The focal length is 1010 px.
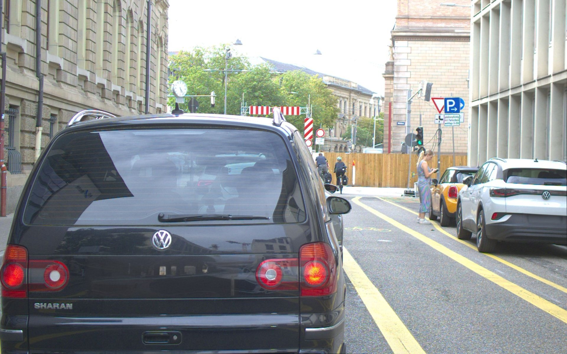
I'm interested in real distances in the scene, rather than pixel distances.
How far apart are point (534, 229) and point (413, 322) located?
7401 mm

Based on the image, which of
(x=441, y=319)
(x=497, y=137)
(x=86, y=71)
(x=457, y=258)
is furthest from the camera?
(x=497, y=137)

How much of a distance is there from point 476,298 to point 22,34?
54.4 ft

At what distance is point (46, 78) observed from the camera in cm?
2570

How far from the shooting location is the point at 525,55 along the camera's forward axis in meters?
36.8

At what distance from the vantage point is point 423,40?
6419 cm

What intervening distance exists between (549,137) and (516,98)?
5665 millimetres

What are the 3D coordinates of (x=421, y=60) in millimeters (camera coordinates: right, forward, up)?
(8884, 64228, 7150)

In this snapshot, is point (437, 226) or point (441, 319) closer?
point (441, 319)

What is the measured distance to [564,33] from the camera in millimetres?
30971

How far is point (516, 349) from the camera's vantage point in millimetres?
8319

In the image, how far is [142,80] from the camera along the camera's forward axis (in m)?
43.1

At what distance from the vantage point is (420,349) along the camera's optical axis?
8.12m

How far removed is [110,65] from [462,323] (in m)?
28.5

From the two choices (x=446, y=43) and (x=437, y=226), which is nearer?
(x=437, y=226)

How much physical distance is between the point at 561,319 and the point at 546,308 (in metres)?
0.79

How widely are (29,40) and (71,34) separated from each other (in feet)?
18.2

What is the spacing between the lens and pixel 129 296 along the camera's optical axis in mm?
4717

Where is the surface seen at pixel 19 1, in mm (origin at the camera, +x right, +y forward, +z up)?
(-6379, 24645, 4173)

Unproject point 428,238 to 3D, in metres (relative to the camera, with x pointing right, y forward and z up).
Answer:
(2.87, 19.74, -1.27)

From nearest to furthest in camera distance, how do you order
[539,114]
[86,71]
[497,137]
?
[86,71] → [539,114] → [497,137]

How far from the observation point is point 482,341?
28.5 ft

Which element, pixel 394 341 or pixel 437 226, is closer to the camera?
pixel 394 341
